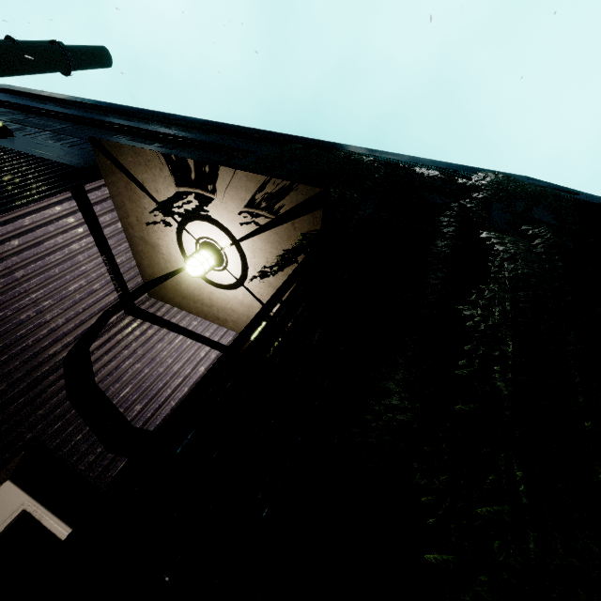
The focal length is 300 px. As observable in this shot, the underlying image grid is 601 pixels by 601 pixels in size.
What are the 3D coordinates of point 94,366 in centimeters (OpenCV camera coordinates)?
(-281, 90, 409)

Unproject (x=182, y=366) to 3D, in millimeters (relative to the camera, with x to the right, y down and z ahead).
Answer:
(-1632, 917, 4160)

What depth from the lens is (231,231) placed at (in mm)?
3443

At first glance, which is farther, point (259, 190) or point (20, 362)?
point (20, 362)

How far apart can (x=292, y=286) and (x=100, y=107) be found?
23.9ft

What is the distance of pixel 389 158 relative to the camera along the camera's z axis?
4723 mm

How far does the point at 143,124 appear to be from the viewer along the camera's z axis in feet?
19.6

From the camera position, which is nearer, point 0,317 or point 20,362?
point 0,317

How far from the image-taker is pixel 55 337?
155 inches

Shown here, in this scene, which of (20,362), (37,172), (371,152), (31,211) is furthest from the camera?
(371,152)

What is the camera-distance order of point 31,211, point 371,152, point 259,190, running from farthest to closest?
point 371,152 > point 31,211 > point 259,190

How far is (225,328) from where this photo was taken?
4727 millimetres

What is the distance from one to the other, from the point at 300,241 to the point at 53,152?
437 centimetres

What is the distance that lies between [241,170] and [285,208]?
55cm

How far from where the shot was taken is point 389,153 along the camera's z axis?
4.79m

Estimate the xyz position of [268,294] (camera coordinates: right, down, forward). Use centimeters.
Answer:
(-41, -8, 382)

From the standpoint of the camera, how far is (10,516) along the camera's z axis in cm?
295

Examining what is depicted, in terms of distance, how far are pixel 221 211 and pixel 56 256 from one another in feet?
7.04

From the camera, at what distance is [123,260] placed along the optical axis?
177 inches

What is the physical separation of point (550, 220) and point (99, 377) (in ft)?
18.6

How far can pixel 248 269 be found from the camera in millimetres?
3707

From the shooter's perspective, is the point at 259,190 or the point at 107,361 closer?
the point at 259,190

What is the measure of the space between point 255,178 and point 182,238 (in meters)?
1.52
